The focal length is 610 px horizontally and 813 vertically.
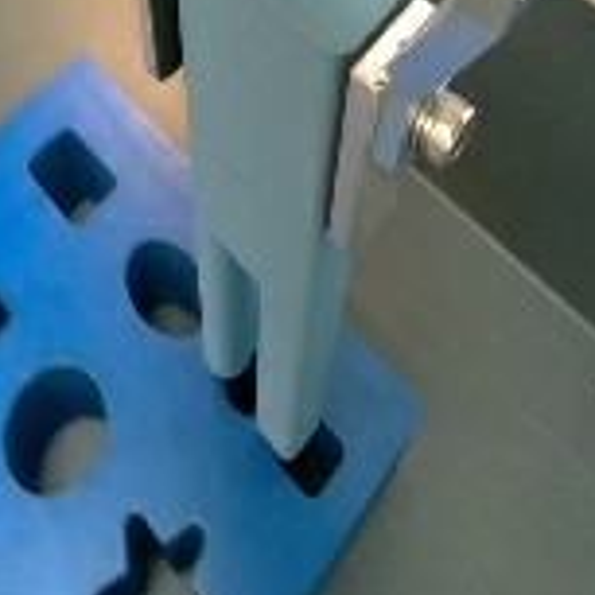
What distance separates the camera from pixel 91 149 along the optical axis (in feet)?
0.980

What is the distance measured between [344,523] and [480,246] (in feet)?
0.535

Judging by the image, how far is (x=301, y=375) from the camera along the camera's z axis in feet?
0.597

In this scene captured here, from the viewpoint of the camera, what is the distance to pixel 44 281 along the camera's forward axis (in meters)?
0.270

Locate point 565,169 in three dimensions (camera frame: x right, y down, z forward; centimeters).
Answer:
(12.9, -4.7, 30.6)

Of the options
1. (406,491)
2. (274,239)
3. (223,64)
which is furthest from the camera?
(406,491)

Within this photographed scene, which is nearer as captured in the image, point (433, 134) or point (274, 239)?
point (433, 134)

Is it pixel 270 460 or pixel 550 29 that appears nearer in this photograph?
pixel 270 460

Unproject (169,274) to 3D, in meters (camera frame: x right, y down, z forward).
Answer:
(-0.065, -0.009, 0.301)

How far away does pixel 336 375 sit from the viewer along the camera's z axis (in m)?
0.265

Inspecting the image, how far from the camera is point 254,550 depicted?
236 mm

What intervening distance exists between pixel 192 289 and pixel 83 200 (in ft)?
0.297

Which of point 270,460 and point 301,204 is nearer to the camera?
point 301,204

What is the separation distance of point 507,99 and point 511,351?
3.84 inches

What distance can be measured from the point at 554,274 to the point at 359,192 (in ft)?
0.819

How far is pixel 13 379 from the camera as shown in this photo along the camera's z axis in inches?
9.94

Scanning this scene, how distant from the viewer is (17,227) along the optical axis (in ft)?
0.917

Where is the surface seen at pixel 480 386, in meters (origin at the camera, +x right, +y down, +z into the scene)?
(0.092, 0.034, 0.321)

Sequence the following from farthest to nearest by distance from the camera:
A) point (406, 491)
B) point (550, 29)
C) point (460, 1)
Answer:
point (406, 491), point (550, 29), point (460, 1)

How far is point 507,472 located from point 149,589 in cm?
17.3

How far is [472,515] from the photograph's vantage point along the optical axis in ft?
0.977

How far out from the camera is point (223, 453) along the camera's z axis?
0.249 metres

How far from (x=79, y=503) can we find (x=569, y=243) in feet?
0.837
